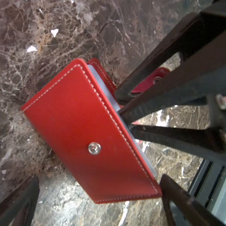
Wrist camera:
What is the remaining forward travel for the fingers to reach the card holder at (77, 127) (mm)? roughly 14 mm
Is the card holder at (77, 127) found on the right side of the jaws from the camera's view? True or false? false
